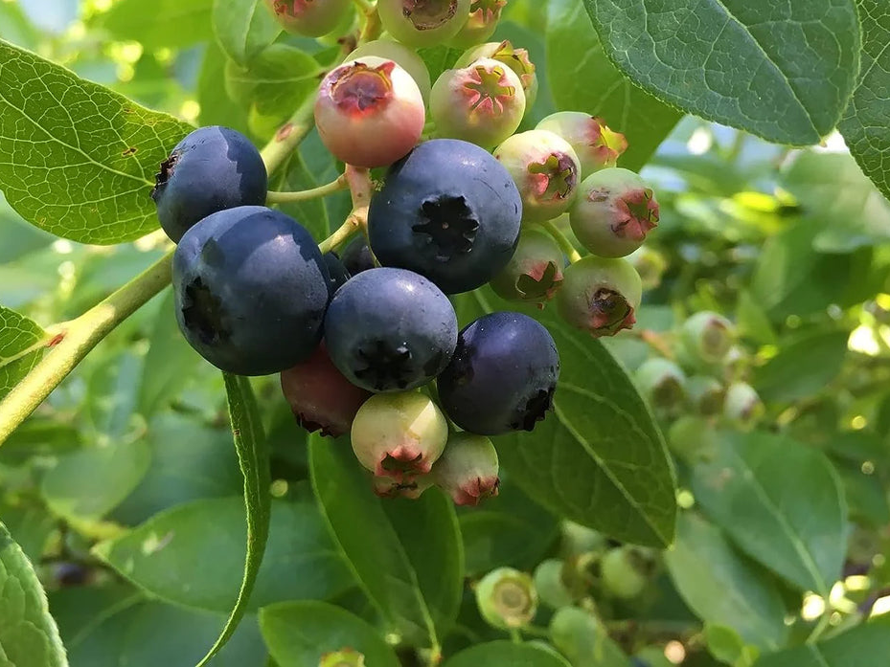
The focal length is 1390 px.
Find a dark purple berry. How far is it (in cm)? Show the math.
Pixel: (500, 374)
Endpoints: (462, 428), (537, 322)
Apparent size = √((537 - 462)² + (428 - 322)²) = 130 px
Actual size ≈ 1.3 cm
Distance from the camera = focal length · actual size / apparent size = 1390 · 1.3 / 130 = 13.9 cm
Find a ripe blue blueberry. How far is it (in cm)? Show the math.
Pixel: (251, 290)
Endpoints: (226, 211), (274, 372)
Apparent size = √((274 - 226)² + (372 - 211)²) = 168 px
Actual size ≈ 1.6 cm
Distance from the camera = focal length · actual size / apparent size = 1390 · 1.6 / 168 = 13.2 cm
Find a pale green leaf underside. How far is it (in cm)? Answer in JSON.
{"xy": [53, 138], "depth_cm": 15.0}
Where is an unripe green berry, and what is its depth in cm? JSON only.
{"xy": [399, 434], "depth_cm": 13.2}
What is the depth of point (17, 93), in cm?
14.6
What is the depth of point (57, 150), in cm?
15.1
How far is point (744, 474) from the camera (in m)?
0.215
